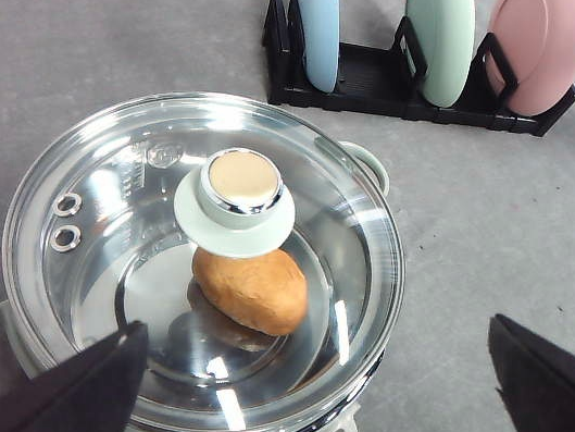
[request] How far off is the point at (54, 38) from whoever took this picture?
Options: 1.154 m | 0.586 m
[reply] 0.586 m
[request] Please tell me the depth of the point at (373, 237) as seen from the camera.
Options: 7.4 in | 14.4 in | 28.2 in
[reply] 14.4 in
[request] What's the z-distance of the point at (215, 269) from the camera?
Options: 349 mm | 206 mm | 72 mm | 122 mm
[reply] 349 mm
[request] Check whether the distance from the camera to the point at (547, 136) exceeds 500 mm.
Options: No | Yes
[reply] Yes
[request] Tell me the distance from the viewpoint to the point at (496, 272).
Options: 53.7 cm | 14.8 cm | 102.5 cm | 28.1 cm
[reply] 53.7 cm
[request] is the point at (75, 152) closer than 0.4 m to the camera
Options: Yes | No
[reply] Yes
